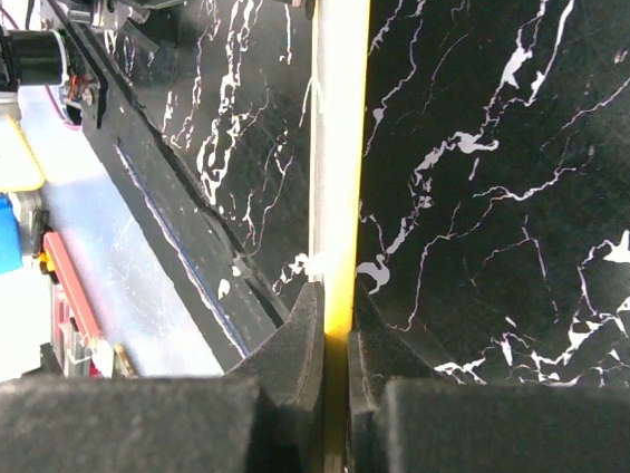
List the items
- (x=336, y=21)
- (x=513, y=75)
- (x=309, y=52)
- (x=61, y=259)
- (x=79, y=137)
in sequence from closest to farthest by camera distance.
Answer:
1. (x=336, y=21)
2. (x=513, y=75)
3. (x=309, y=52)
4. (x=79, y=137)
5. (x=61, y=259)

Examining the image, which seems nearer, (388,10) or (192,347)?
(388,10)

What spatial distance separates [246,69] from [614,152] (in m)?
0.24

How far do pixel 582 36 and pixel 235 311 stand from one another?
352 millimetres

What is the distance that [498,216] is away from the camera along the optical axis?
217mm

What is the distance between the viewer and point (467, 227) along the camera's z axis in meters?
0.23

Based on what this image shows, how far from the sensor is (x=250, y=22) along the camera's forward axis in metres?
0.32

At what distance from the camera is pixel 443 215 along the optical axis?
0.24 m

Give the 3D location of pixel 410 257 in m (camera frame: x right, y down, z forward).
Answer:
(0.053, 0.011, 0.264)

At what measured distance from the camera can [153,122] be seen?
477 mm

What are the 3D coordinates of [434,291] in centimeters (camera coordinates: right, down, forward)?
(6.4, 3.0, 25.7)

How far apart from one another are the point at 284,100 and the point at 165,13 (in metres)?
0.17

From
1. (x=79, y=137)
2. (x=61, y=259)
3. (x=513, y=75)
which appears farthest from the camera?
(x=61, y=259)

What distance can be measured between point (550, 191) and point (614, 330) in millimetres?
62

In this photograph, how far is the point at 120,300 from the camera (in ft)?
2.31

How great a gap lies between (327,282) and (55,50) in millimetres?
604

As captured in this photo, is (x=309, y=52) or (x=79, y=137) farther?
(x=79, y=137)

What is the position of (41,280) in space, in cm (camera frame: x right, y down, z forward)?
(-55.0, 8.9, 100.6)

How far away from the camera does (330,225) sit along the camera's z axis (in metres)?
0.10

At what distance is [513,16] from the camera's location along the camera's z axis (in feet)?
0.62

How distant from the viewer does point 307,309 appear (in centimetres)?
11.7

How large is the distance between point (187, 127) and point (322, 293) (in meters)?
0.33
